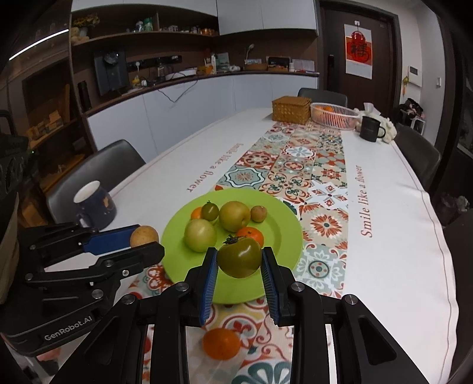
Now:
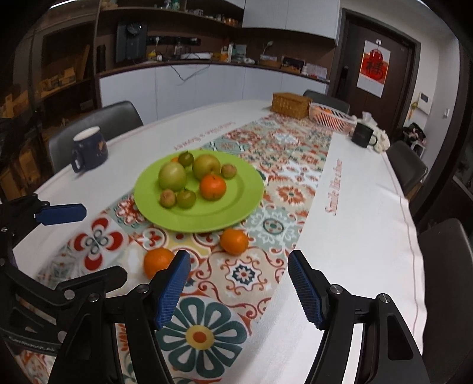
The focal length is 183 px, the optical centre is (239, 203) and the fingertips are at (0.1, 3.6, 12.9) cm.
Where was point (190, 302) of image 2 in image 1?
[258, 368]
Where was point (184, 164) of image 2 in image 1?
[210, 219]
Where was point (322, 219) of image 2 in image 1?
[362, 246]
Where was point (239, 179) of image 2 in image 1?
[272, 222]
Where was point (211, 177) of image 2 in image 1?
[246, 232]
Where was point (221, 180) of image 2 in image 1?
[256, 232]
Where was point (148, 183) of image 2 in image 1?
[174, 243]
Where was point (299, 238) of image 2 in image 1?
[345, 276]
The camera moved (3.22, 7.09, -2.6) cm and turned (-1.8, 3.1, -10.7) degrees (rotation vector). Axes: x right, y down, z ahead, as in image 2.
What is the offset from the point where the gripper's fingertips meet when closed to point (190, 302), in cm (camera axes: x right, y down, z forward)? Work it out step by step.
In image 1: (258, 368)
Lens distortion: too large to triangulate
Depth by eye ≈ 17.2 cm
Right of the camera ≈ -5.3 cm
Down from the camera ≈ 10.8 cm
From the fingertips = (right, down, depth) - fingertips = (-5.3, 10.8, 17.2) - (0.1, 3.6, 12.9) = (-5.4, 7.2, 4.3) cm
Between the fingers? no
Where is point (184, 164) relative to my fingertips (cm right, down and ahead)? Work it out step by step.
In image 1: (210, 219)
Lens distortion: small
Without the rotation = (210, 219) rotated by (1.8, -3.1, 10.7) degrees = (198, 207)
Shift in y = 207 - 164 = 43 px
Pixels from centre = 207 - 203 = 4 px
Depth = (focal length · move down - pixels from centre · move ahead) / shift = (183 · 7.09 - 4 · (-2.6)) / 43 = (1297.47 - (-10.4)) / 43 = 1307.87 / 43 = 30.4 cm
Right of the camera ≈ -9.6 cm
Down from the camera ≈ -6.7 cm
From the fingertips = (right, down, depth) - fingertips = (-9.6, -6.7, 30.4) - (0.1, 3.6, 12.9) = (-9.7, -10.3, 17.5) cm
Between the fingers? no
